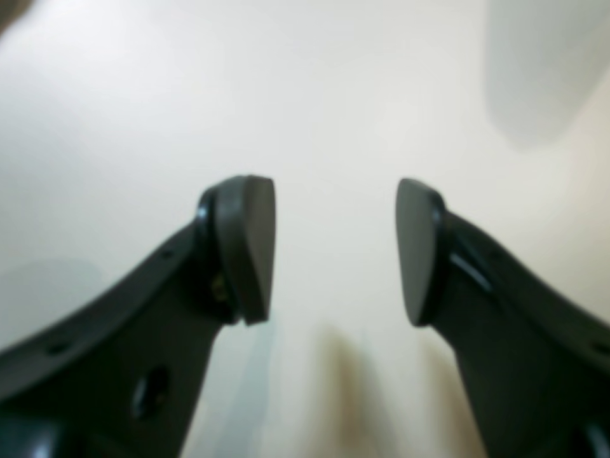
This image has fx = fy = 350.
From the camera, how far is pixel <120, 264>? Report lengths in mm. 159
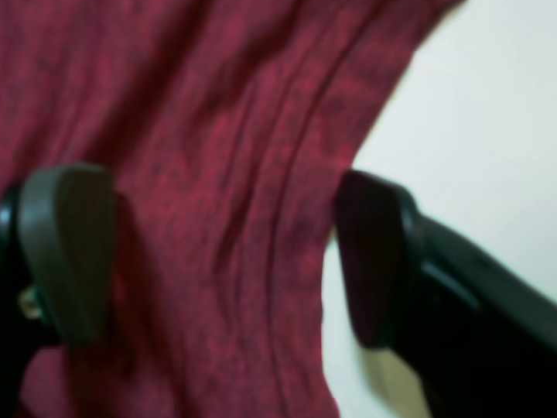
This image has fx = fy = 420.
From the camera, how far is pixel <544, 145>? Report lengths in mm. 141
